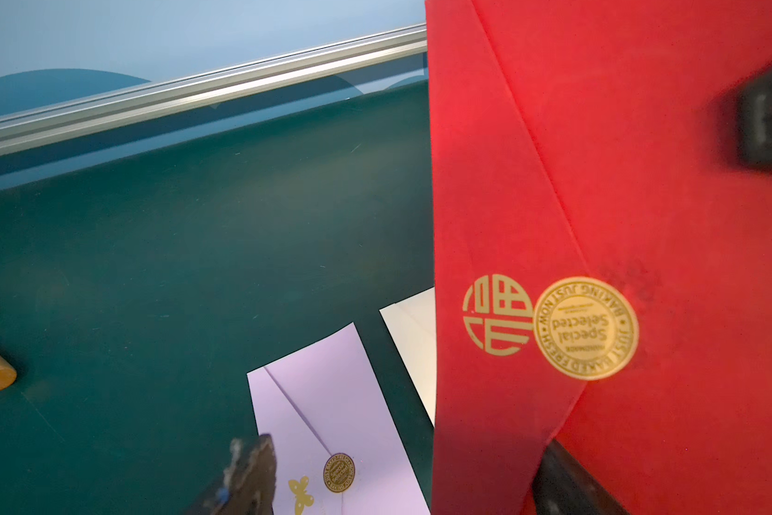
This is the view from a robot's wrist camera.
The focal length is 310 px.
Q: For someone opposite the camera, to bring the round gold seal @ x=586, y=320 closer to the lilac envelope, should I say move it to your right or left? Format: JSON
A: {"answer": "right"}
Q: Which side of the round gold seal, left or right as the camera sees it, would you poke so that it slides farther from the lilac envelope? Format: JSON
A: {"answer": "left"}
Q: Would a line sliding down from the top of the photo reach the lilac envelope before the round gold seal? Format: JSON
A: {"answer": "no"}
